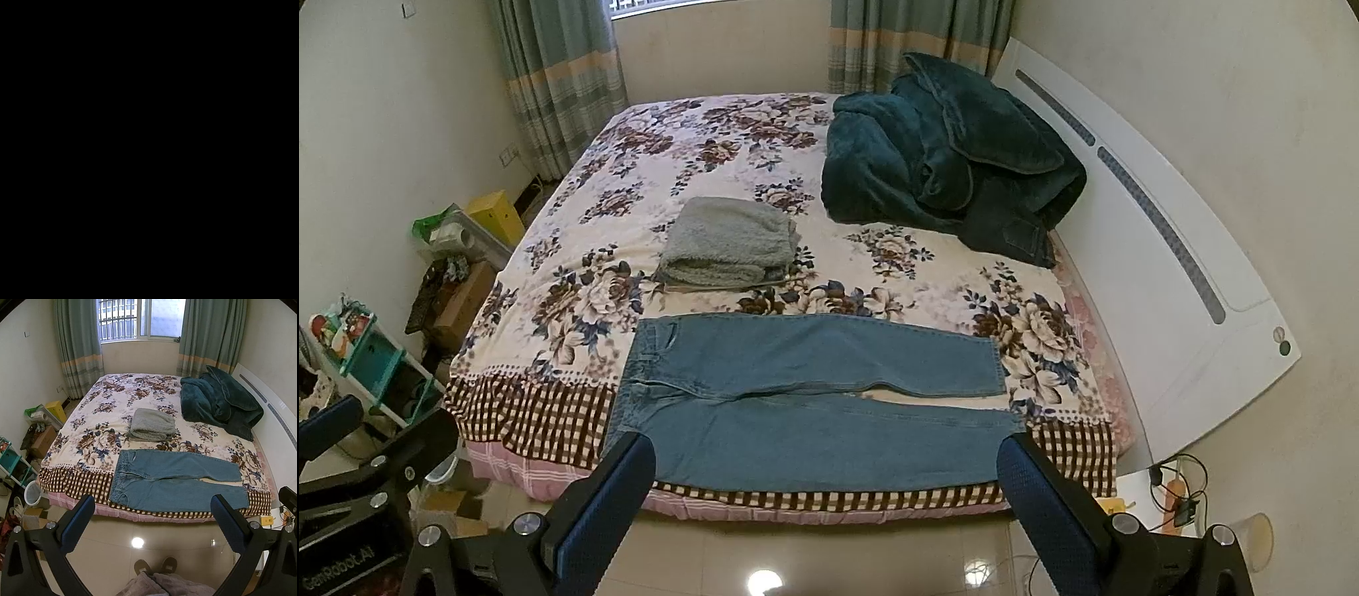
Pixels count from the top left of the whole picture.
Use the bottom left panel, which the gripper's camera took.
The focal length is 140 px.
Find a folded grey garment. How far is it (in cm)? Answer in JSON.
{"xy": [152, 425], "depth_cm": 96.9}
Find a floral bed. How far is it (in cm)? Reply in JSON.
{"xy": [96, 441], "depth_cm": 98.7}
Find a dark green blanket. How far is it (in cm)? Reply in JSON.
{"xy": [217, 404], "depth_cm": 107.4}
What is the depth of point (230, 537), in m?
0.089
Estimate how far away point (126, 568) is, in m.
0.825
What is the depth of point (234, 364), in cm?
152.5
